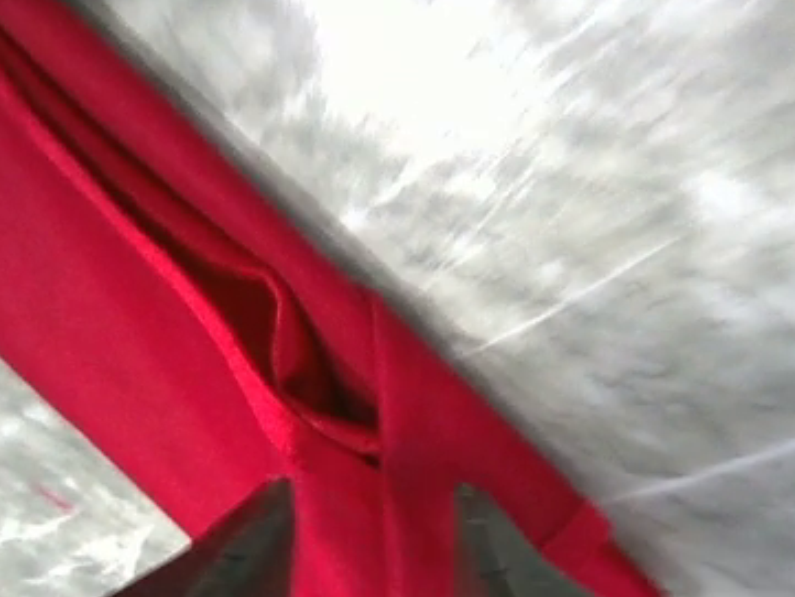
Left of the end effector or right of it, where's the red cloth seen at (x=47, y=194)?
Left!
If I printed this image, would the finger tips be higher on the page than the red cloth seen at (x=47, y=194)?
No.
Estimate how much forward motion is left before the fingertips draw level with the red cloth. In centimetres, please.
Still 6.8 centimeters.
